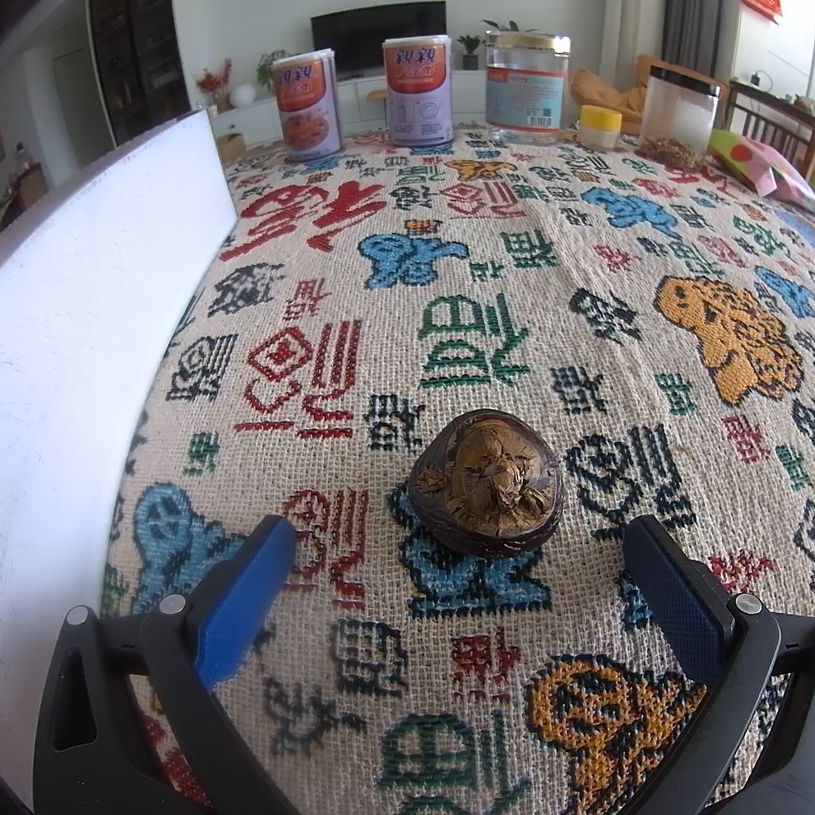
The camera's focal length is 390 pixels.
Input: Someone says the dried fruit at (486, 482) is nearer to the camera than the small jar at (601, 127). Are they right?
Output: yes
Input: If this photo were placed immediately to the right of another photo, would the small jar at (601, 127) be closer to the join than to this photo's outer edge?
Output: no
